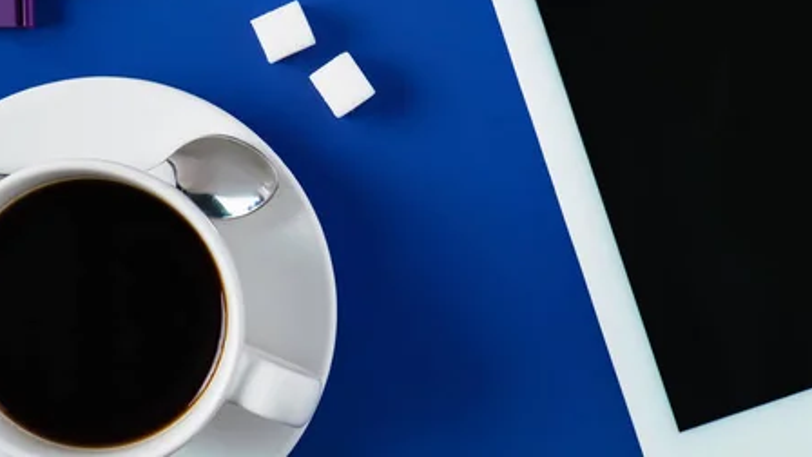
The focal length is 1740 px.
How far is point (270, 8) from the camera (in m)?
0.546
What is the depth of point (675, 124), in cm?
52.5
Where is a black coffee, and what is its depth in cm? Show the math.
Location: (91, 312)
Edge pixels: (26, 196), (156, 430)
Size in pixels = √((156 - 26)² + (430 - 196)²) = 268 px
Real size ≈ 7.6 cm
Depth = focal length · real size / size in pixels = 1740 · 7.6 / 268 = 49.3 cm
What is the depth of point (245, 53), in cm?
54.6
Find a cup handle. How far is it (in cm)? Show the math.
Location: (274, 388)
Edge pixels: (238, 370), (314, 408)
Size in pixels = √((314 - 238)² + (408 - 370)²) = 85 px
Real size ≈ 2.3 cm
Depth = focal length · real size / size in pixels = 1740 · 2.3 / 85 = 47.1 cm
